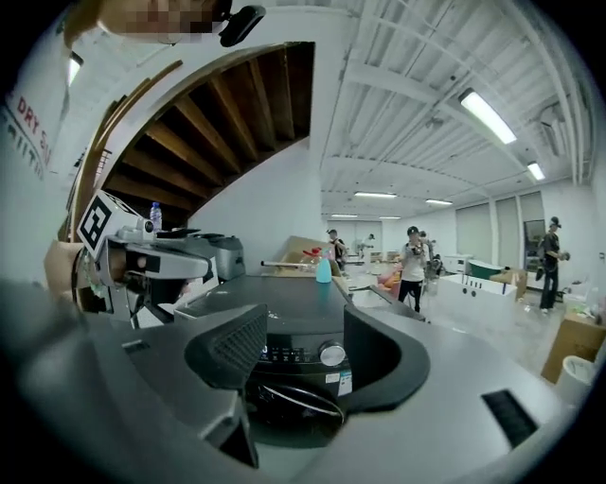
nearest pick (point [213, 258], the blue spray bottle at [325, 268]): blue spray bottle at [325, 268]
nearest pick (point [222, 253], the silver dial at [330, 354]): silver dial at [330, 354]
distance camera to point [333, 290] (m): 0.613
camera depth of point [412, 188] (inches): 133.5
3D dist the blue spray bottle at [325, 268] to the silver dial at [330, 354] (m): 0.467
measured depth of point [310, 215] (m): 1.959
